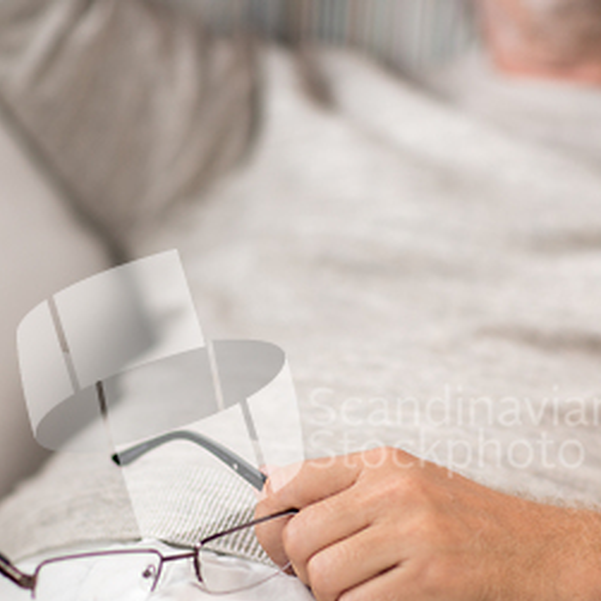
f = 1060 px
- the glasses lens at pixel <94, 585> depth: 428 mm
